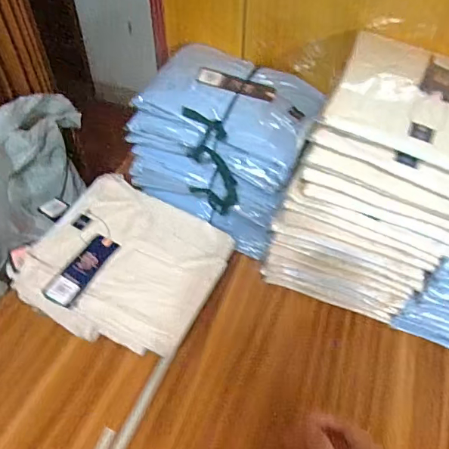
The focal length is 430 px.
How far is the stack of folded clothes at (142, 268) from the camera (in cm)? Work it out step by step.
Endpoints: (54, 223), (196, 312)
Actual size ≈ 26.4 cm
Size in pixels = √((196 - 54)² + (312 - 223)²) = 168 px
Distance = focal length · actual size / size in pixels = 430 · 26.4 / 168 = 67.6 cm
